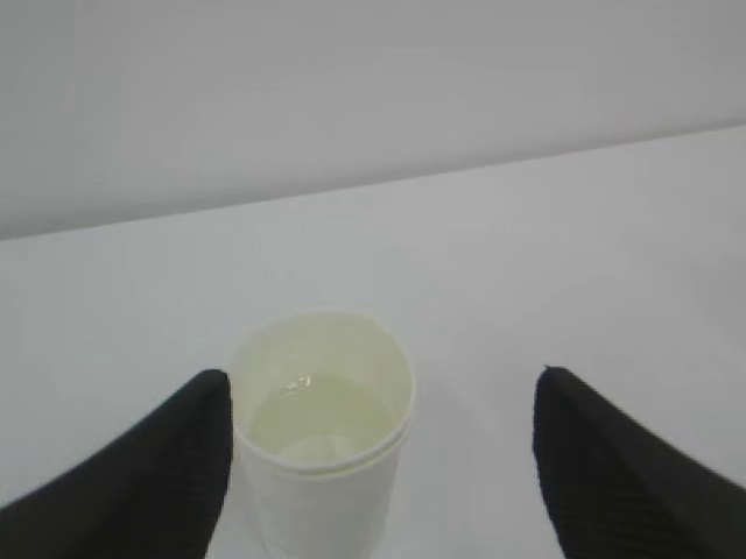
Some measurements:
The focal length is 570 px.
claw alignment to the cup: left 2.3cm / down 6.4cm
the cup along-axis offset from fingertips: 4.6cm
